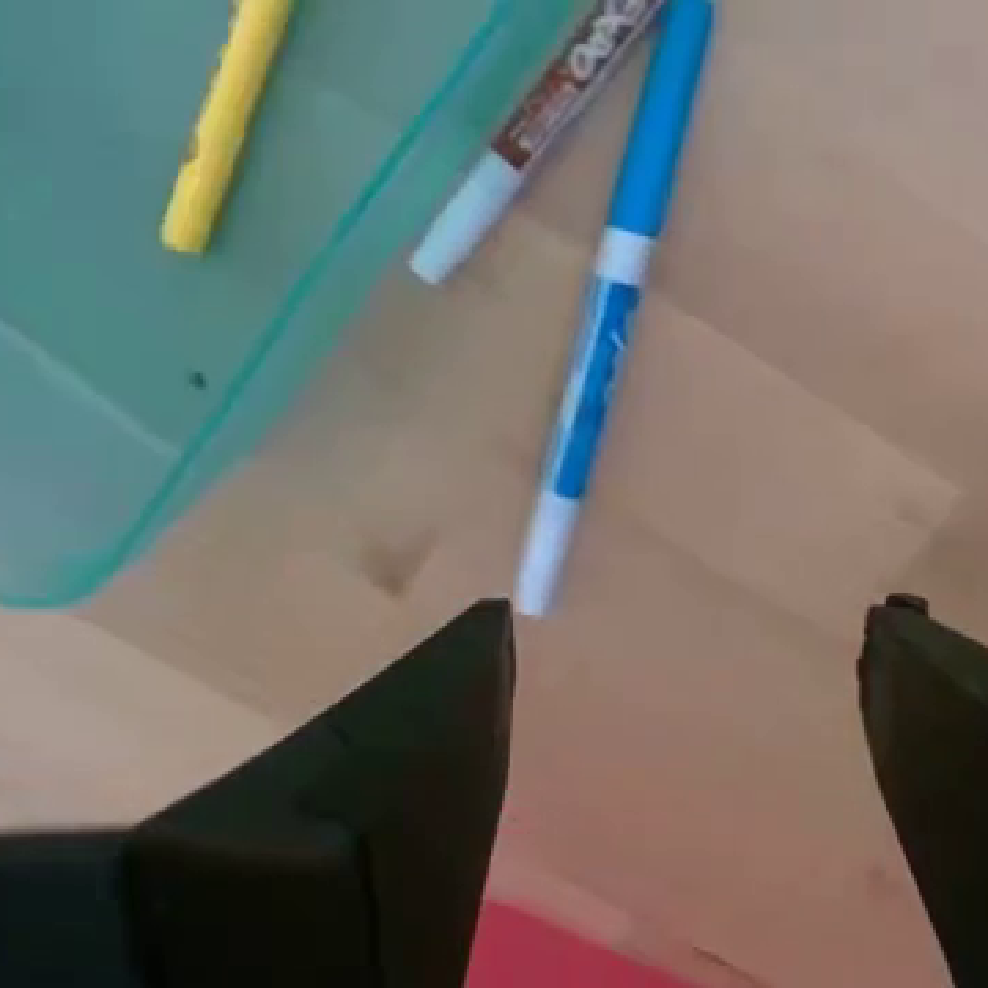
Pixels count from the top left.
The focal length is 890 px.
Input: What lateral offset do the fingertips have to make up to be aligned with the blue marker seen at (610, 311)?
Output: 0.013 m to the left
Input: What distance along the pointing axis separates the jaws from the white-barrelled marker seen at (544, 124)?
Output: 0.105 m
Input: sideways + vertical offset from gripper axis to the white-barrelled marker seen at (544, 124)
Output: 0.026 m to the left, 0.061 m up
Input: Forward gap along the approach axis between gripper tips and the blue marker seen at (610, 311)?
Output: 0.098 m
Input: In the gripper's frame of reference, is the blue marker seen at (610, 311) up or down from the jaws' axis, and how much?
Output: 0.024 m up
